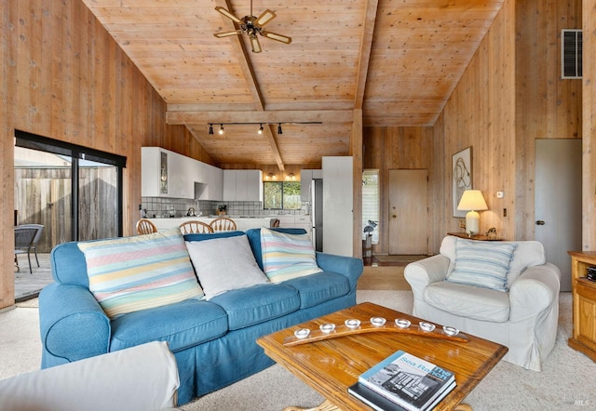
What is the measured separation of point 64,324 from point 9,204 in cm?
257

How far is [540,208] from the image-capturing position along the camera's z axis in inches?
143

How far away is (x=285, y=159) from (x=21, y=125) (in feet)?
17.7

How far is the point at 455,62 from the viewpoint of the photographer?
4.59 meters

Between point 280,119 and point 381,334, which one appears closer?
point 381,334

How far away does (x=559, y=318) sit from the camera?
108 inches

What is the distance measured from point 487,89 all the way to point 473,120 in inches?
20.5

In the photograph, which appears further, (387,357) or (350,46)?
(350,46)

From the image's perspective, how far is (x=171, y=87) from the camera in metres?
5.23

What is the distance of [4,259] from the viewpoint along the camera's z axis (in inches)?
113

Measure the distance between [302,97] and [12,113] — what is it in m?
3.99

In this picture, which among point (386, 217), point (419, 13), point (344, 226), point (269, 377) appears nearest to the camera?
point (269, 377)

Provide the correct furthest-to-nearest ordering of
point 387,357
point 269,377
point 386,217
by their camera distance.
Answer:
point 386,217 → point 269,377 → point 387,357

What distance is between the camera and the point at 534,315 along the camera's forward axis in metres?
1.85

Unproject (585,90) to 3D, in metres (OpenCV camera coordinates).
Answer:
(2.42, -0.97, 2.44)

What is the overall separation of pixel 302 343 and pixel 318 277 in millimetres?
1054

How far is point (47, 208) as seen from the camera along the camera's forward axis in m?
3.61

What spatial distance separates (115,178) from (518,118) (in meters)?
5.57

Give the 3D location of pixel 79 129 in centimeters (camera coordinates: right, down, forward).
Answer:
(-281, -98, 373)

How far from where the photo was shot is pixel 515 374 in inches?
71.8

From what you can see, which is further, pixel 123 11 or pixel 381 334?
pixel 123 11

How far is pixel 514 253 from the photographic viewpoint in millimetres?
2371

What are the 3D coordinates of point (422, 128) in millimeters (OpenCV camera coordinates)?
(2693, -1664, 6277)
